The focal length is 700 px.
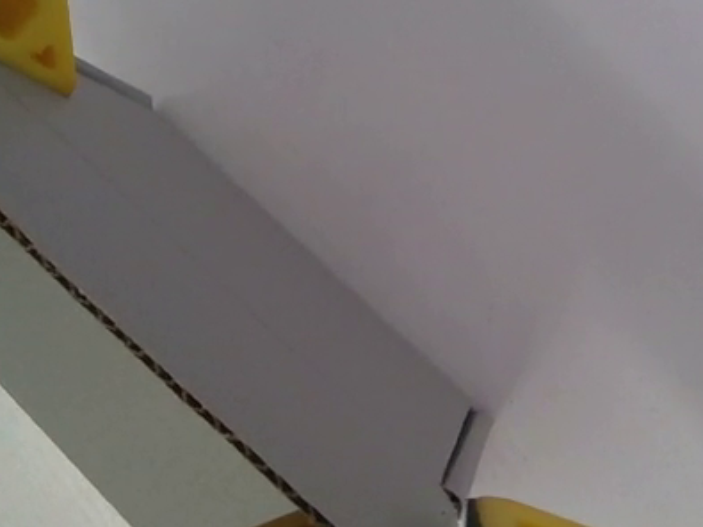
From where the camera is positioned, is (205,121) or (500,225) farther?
(205,121)

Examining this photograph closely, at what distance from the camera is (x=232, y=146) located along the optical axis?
0.237m

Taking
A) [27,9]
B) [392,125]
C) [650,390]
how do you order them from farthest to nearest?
[392,125], [650,390], [27,9]

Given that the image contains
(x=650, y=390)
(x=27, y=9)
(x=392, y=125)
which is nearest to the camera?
(x=27, y=9)

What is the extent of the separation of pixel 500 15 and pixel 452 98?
1.23 inches

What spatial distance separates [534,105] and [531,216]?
0.035 meters

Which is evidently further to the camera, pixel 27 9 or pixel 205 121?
pixel 205 121

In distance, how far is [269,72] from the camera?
0.237 metres

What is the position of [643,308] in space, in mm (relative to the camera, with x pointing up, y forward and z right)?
(-14, 201, 88)

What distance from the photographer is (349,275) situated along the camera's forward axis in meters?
0.224

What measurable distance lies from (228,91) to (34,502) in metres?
0.152

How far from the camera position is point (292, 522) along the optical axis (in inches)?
3.30

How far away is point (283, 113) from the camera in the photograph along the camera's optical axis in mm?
234

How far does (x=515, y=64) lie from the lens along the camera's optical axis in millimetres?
218

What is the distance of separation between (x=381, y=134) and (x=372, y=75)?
2.0 centimetres

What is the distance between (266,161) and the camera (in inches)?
9.21

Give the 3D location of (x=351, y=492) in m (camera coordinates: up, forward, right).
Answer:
(-0.029, 0.087, 0.000)

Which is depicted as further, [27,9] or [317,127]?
[317,127]

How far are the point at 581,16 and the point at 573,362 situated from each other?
109 mm

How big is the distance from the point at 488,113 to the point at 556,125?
0.071 feet

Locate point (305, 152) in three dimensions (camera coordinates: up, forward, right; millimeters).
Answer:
(36, 231, -15)

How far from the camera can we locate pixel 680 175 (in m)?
0.203

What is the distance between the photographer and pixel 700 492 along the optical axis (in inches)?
7.57
